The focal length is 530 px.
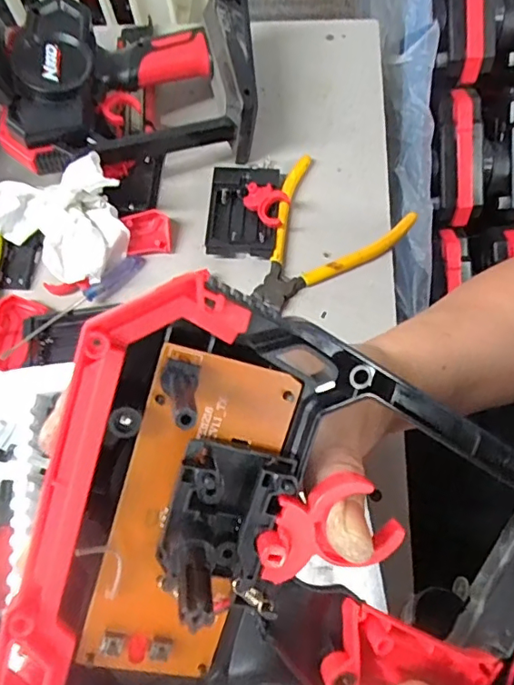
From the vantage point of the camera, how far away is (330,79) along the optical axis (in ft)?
1.60

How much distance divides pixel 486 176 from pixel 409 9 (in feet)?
0.63

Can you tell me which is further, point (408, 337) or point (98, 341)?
point (408, 337)

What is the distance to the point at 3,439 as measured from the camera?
346 mm

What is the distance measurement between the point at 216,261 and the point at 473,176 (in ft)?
1.09

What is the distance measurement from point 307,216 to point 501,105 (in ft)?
1.06

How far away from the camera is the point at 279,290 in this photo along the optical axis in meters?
0.39

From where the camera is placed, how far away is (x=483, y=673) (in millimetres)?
178

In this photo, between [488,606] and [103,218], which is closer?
[488,606]

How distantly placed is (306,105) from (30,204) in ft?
0.83

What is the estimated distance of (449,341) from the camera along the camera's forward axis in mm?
256

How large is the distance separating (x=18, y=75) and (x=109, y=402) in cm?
34.7

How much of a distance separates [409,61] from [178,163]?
0.819 ft

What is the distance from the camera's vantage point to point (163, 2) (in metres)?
0.51

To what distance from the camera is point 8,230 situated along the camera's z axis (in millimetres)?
423

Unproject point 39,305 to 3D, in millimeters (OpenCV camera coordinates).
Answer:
(-166, -28, 403)

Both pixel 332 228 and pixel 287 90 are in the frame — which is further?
pixel 287 90

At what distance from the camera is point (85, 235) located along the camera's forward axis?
399mm

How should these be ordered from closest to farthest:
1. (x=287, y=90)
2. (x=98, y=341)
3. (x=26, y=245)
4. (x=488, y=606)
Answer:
(x=98, y=341) < (x=488, y=606) < (x=26, y=245) < (x=287, y=90)

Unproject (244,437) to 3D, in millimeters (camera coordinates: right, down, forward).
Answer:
(-3, 27, 149)

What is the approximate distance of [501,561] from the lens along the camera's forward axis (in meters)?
0.20

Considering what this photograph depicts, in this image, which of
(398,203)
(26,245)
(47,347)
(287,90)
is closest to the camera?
(47,347)

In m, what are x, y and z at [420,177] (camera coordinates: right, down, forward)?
(0.167, -0.168, 0.538)
